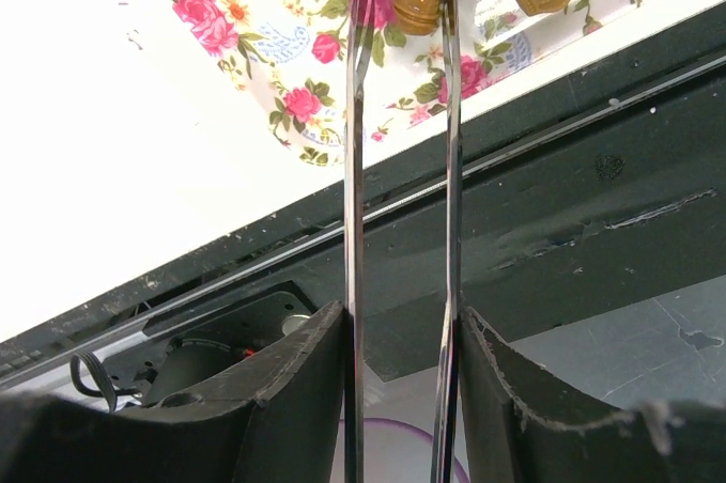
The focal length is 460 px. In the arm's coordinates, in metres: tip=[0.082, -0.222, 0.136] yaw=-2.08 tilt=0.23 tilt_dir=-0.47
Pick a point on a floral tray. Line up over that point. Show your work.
Floral tray: at (274, 40)
Spot straight below the gripper: (413, 148)
Gap right in the image ≈ -0.064 m
Gap up in the image ≈ 0.056 m
Image right, in the arm's axes = (cos(yaw), sin(yaw)) = (cos(-2.08), sin(-2.08)) = (-0.487, -0.873)
Image up, in the arm's axes = (-sin(yaw), cos(yaw)) = (0.873, -0.487)
Move = gap right · image right + gap up · image up = -0.064 · (-0.487, -0.873) + 0.056 · (0.873, -0.487) = (0.080, 0.029) m
Goal = tip + move = (0.082, -0.222) + (0.080, 0.029) = (0.162, -0.193) m
Length of the move = √(0.080² + 0.029²) = 0.085 m
Already lined up (within 0.02 m)? 0.085 ≥ 0.02, so no
